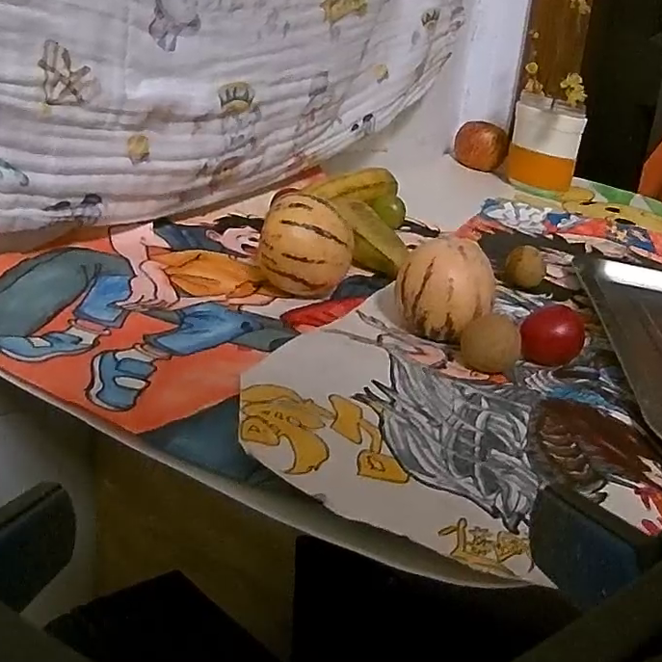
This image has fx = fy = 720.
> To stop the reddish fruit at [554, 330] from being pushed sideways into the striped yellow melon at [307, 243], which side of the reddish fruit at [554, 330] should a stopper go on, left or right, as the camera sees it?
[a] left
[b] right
a
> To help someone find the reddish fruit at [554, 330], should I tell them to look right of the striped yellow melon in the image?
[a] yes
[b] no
a
